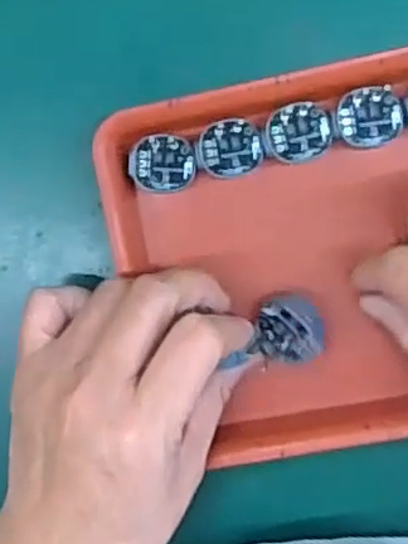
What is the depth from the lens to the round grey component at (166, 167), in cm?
34.6
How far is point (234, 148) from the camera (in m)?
0.340
